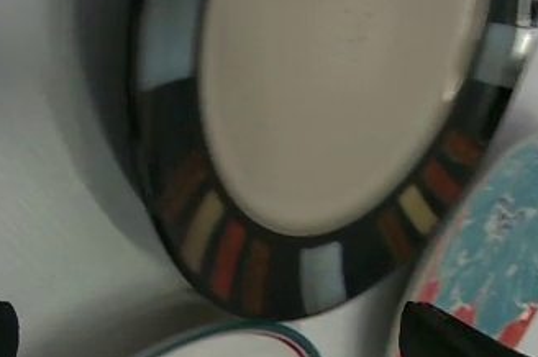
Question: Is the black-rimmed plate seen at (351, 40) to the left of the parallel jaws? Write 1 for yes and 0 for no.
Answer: 0

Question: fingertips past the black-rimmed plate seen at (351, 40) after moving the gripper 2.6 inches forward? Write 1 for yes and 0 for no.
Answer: 0

